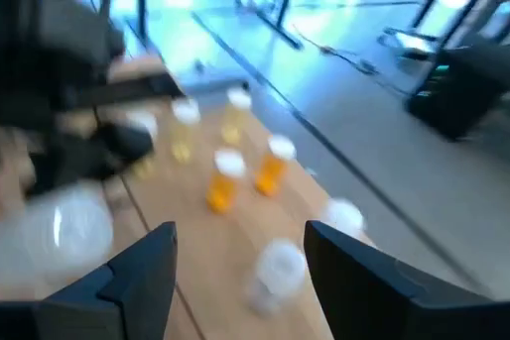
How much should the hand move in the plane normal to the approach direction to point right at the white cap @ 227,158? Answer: left: 0.001 metres, then down: 0.026 metres
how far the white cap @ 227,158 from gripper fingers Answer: roughly 0.175 metres
